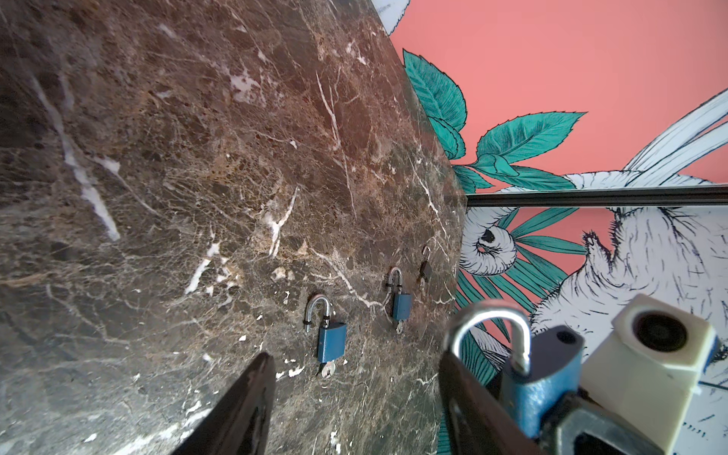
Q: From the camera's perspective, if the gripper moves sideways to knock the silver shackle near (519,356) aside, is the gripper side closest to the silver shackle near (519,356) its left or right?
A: Right
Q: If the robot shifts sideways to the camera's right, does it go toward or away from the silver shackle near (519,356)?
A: Toward
